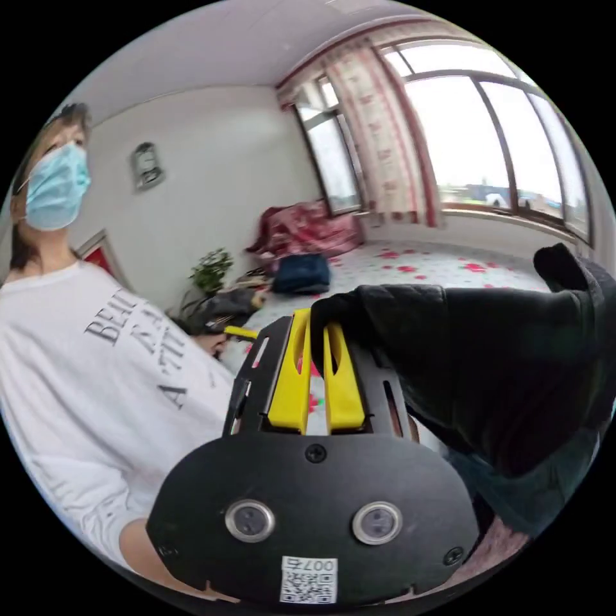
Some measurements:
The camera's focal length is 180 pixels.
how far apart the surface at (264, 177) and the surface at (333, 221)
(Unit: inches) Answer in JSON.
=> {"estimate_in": 37.3}
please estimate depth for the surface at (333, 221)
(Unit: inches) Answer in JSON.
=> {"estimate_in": 70.5}
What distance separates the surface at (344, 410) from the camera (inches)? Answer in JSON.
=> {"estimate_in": 2.4}
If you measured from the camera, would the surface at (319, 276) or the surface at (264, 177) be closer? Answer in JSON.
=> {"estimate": "surface at (319, 276)"}
